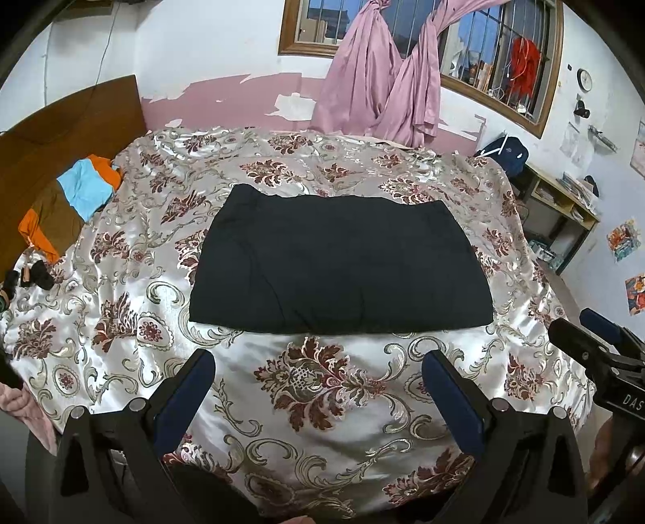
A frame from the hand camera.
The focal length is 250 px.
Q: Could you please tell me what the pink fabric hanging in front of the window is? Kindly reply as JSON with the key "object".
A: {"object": "curtain"}
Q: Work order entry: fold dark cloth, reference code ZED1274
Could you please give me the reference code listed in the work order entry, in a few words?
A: The code is ZED1274.
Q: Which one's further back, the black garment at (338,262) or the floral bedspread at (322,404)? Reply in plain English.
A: The black garment sits farther back.
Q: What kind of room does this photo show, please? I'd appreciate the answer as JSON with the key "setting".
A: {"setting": "bedroom"}
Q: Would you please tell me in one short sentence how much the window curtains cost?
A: Sorry, I can't tell the price of the curtains from a photo.
